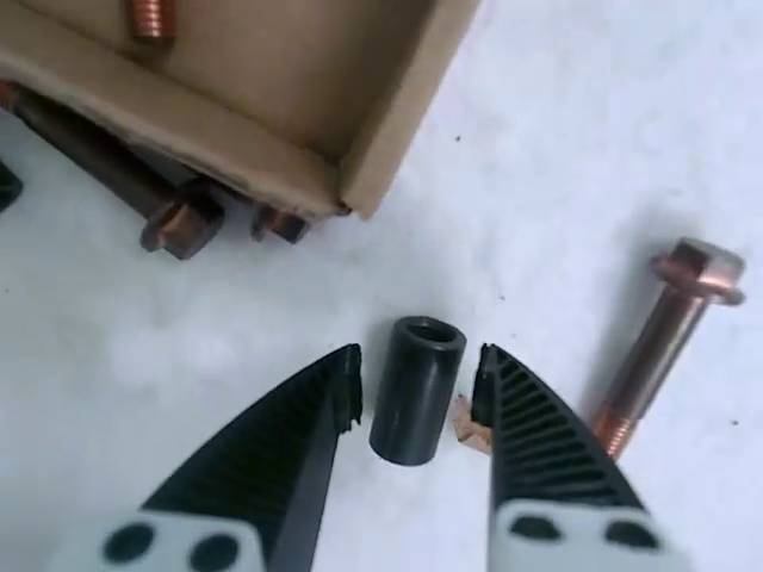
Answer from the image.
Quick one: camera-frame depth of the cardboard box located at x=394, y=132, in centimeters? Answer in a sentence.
The z-distance from the camera to the cardboard box located at x=394, y=132 is 9.6cm.
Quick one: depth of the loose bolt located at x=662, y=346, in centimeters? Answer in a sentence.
The z-distance from the camera to the loose bolt located at x=662, y=346 is 14.0cm.
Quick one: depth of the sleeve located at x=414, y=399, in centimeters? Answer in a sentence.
The z-distance from the camera to the sleeve located at x=414, y=399 is 13.7cm.
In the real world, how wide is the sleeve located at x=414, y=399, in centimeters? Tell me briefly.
Width-wise, the sleeve located at x=414, y=399 comes in at 1.9cm.
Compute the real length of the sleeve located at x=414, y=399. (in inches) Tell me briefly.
At its longest, the sleeve located at x=414, y=399 measures roughly 1.6in.
